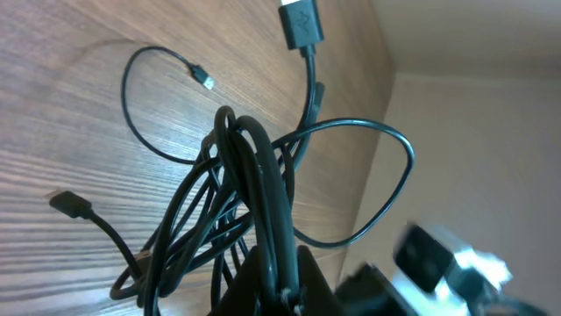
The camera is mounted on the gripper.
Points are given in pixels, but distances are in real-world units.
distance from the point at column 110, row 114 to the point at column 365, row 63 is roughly 642 mm
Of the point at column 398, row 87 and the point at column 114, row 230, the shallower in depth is the point at column 114, row 230.
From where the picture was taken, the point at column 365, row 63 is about 737 mm away.
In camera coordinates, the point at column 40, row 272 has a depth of 241 mm.
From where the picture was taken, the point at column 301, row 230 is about 634 mm away.
